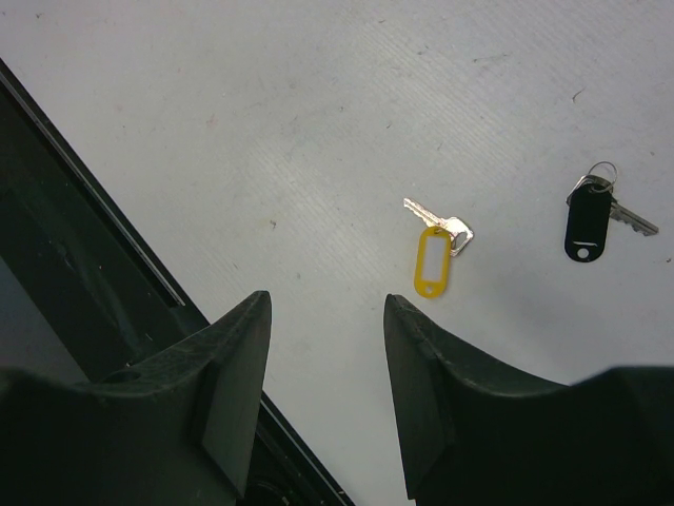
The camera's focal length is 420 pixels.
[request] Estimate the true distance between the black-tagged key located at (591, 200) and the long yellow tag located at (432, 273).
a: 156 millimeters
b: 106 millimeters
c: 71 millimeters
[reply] b
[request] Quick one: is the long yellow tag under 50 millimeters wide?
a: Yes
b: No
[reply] a
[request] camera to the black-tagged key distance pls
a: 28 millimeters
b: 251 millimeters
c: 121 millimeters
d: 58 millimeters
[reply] b
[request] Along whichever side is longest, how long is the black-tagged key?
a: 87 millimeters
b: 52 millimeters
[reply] b
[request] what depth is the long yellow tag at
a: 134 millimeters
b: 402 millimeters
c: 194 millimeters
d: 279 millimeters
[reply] d
